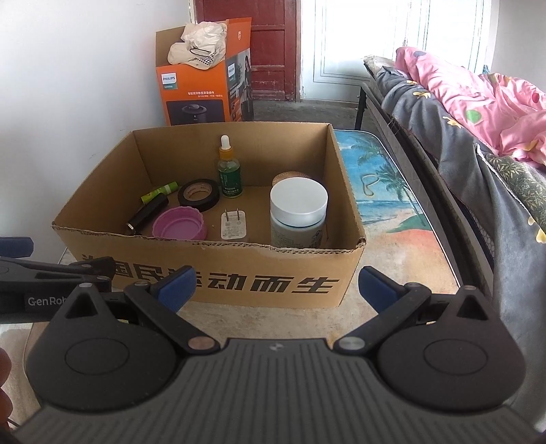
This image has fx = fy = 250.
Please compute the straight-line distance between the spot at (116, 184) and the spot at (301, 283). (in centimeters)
29 cm
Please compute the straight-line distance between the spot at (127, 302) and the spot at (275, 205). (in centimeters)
16 cm
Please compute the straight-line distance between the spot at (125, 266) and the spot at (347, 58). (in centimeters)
202 cm
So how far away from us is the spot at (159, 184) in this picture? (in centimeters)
42 cm
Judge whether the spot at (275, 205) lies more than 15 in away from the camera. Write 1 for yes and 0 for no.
0
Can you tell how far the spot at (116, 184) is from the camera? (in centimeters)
32 cm
